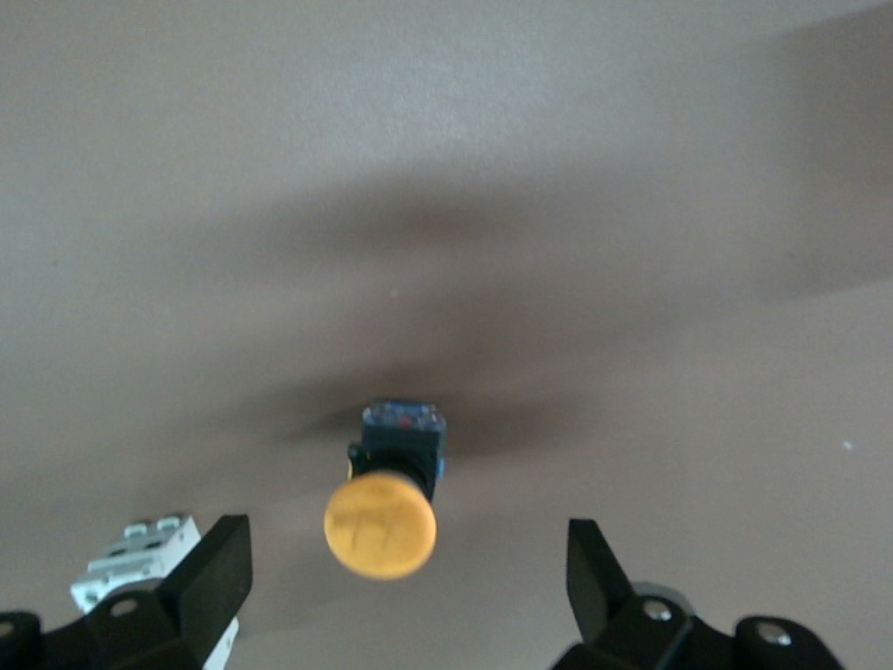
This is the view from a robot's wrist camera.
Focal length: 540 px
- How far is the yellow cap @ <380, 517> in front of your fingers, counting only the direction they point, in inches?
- About 0.8 inches
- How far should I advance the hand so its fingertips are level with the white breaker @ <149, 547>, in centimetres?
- About 8.3 centimetres
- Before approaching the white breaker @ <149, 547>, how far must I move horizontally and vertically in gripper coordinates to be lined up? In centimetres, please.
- Left 12.9 centimetres; down 4.9 centimetres
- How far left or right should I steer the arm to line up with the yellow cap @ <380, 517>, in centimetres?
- Left 1.3 centimetres
